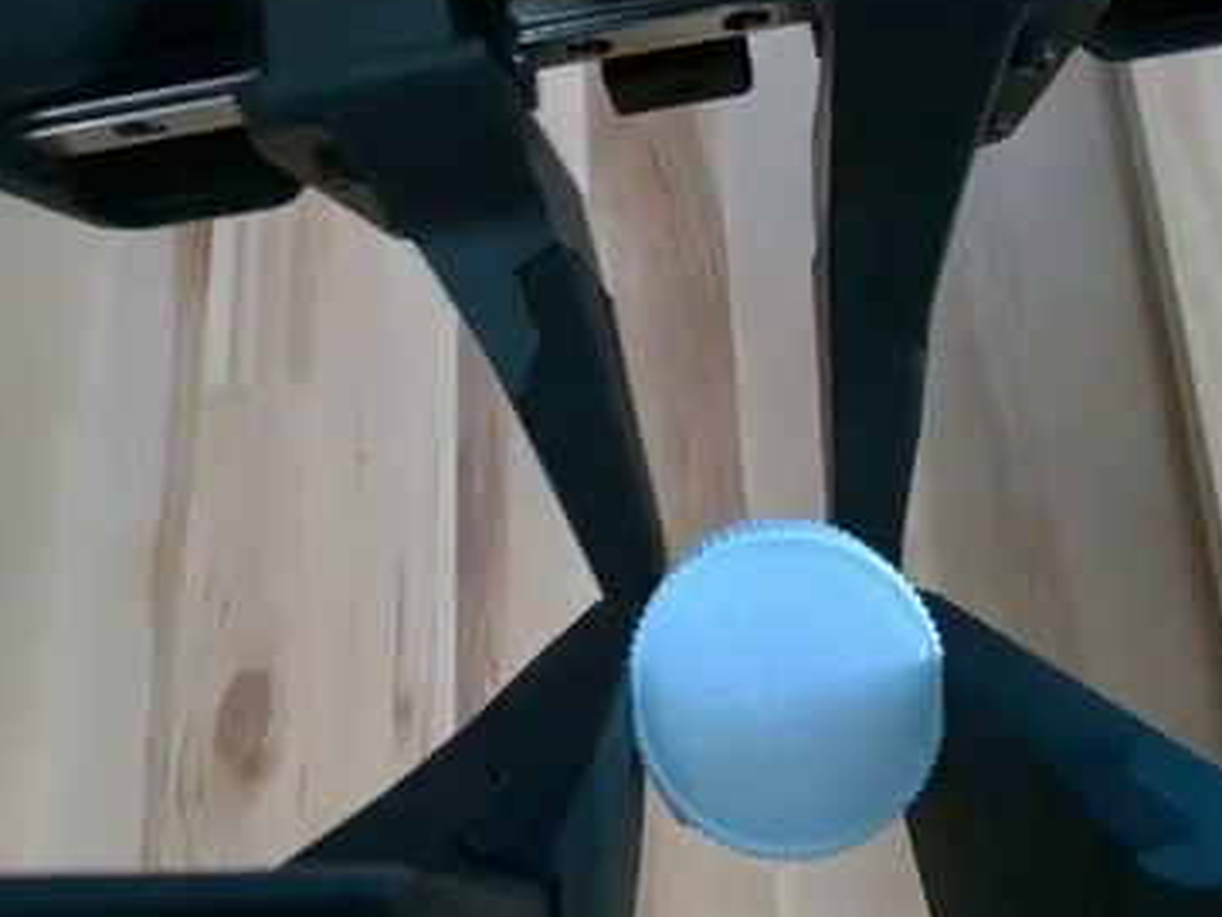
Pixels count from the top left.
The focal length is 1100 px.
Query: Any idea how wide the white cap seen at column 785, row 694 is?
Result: 24 millimetres
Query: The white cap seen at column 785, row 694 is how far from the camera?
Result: 86 millimetres
